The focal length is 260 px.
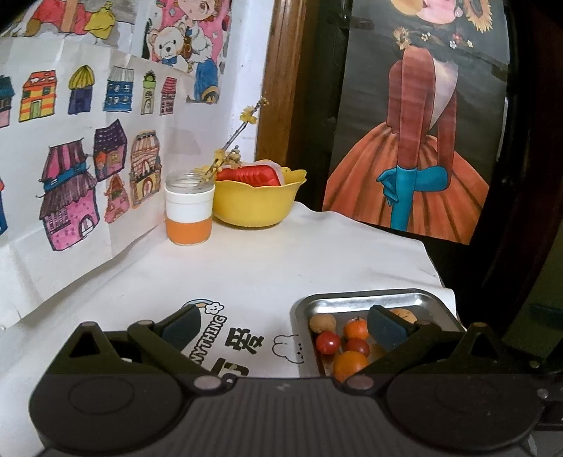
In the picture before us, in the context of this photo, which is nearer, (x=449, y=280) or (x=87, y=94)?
(x=87, y=94)

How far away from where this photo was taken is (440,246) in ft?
2.734

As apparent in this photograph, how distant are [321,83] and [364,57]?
0.538ft

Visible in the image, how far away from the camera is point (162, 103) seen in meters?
0.315

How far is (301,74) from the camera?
1.775ft

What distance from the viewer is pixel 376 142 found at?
727 millimetres

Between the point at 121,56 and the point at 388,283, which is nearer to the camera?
the point at 121,56

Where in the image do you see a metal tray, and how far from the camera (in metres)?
(355, 298), 0.311 metres

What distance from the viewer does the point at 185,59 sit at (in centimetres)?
32.7

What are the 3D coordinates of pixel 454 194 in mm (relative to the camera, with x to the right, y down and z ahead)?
(581, -169, 743)

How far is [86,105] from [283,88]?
44.8cm

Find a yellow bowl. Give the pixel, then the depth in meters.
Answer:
(257,203), 0.434 meters

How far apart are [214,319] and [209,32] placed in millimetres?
479

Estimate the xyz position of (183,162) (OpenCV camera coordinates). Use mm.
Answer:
(-178, -145, 421)

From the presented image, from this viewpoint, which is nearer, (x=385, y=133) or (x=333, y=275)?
(x=333, y=275)

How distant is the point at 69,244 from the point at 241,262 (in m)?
0.244

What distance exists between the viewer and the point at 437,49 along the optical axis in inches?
21.38

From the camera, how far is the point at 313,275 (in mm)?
378

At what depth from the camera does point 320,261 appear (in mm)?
417
